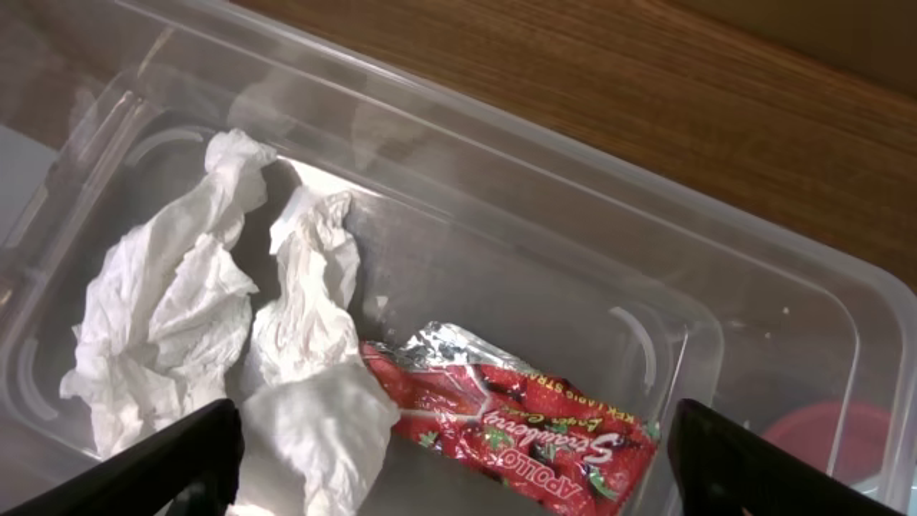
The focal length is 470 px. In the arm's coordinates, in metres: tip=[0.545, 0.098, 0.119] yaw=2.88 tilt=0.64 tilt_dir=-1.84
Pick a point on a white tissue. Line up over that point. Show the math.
White tissue: pixel (161, 331)
Spot straight below the gripper: (453, 385)
Gap right in the image ≈ -0.116 m
Gap up in the image ≈ 0.020 m
Image right, in the arm's axes = (cos(yaw), sin(yaw)) = (cos(2.88), sin(2.88)) = (-0.966, 0.259)
Image up, in the arm's axes = (-sin(yaw), cos(yaw)) = (-0.259, -0.966)
Move = gap right × image right + gap up × image up = -0.116 × (-0.966, 0.259) + 0.020 × (-0.259, -0.966) = (0.107, -0.049) m
New position = tip + move = (0.545, 0.098) + (0.107, -0.049) = (0.652, 0.049) m
Distance to move = √(0.107² + (-0.049)²) = 0.118 m
Already lined up (within 0.02 m)? 0.118 ≥ 0.02, so no
